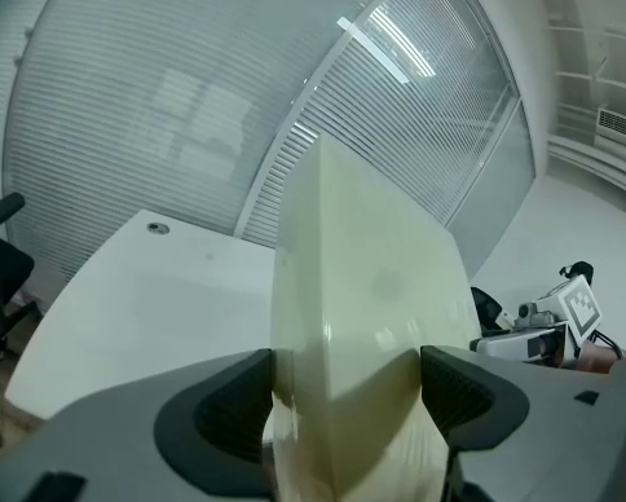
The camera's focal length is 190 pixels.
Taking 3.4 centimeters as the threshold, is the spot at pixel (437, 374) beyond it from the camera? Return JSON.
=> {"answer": true}
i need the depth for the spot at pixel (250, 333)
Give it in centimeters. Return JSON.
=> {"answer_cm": 36.4}
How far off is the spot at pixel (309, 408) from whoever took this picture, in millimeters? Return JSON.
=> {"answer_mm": 67}
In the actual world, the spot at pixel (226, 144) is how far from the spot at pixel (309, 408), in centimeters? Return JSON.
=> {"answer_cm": 68.3}
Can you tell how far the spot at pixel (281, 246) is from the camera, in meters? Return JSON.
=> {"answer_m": 0.110}
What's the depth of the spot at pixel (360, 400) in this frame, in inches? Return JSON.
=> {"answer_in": 2.7}
